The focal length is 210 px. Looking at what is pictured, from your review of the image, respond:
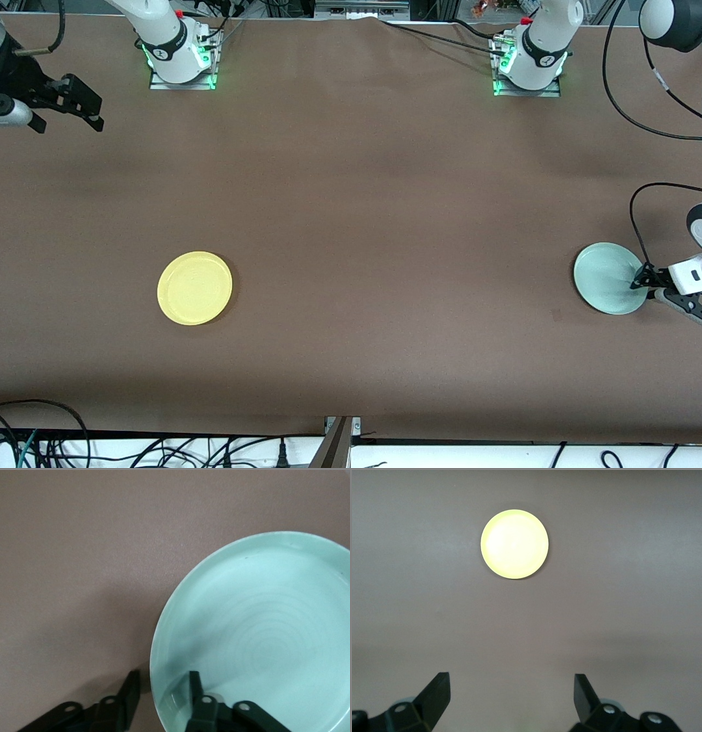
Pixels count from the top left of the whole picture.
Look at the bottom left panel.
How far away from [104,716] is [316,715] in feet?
0.536

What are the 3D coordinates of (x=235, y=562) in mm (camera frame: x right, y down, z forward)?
(43, -30, 155)

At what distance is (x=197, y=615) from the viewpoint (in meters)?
0.156

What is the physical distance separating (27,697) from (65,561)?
0.333ft

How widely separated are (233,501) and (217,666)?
4.86 inches

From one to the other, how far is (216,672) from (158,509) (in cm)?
12.8

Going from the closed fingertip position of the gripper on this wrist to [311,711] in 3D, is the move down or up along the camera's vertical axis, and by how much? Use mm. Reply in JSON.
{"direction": "down", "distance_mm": 24}

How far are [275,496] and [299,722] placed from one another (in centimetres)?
17.6

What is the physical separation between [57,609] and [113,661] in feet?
0.180

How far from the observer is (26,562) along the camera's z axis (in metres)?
0.146

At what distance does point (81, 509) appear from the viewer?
0.148 meters

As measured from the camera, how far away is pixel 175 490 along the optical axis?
152mm

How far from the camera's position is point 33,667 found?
15.0cm

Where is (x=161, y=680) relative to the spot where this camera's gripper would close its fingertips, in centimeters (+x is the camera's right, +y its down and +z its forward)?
(-0.1, -0.6, -1.2)

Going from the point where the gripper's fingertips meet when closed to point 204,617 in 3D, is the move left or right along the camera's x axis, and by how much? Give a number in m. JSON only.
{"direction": "right", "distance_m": 0.031}

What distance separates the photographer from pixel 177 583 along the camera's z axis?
15.6 centimetres

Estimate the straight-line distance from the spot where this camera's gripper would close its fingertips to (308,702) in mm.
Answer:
115

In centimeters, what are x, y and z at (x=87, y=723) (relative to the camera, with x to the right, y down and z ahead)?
(-4.5, 6.0, 10.5)

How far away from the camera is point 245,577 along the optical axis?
0.157 meters

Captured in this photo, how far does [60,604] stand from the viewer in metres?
0.149

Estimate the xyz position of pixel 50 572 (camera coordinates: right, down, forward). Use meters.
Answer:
(-0.089, -0.022, 0.148)

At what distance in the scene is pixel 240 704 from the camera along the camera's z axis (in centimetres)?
11.0
